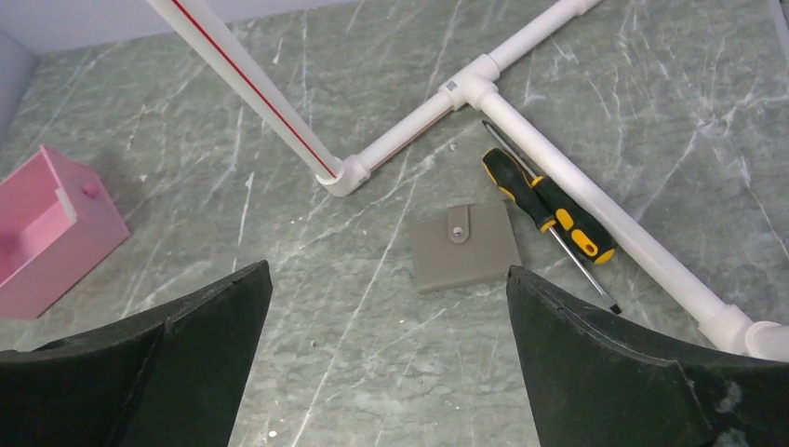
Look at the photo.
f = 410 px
Suppose a hand presses on the camera-view left side of the white pipe seen at x=245, y=72 and shoves it sideways; will the white pipe seen at x=245, y=72 go toward the gripper or away from the gripper?
=> toward the gripper
Which image half, left or right, should the arm drop a lid in so it is on the other side from the white pipe seen at x=245, y=72?
=> right
